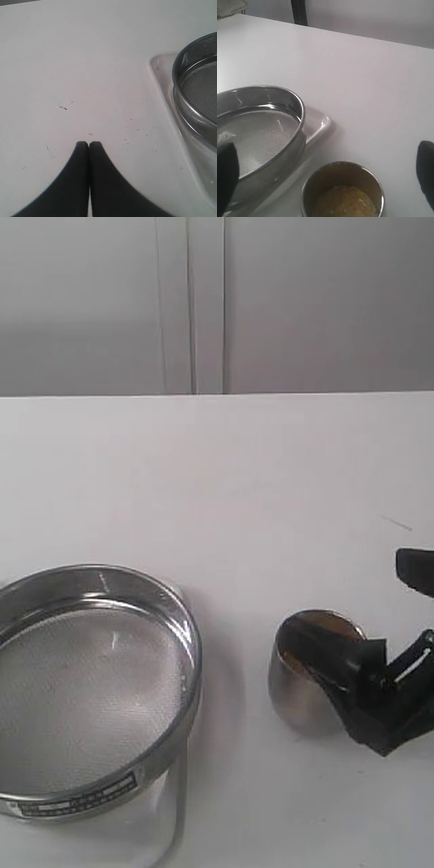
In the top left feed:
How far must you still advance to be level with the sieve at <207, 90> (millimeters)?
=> The sieve at <207, 90>: 189 mm.
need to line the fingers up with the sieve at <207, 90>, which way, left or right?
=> From what I can see, right.
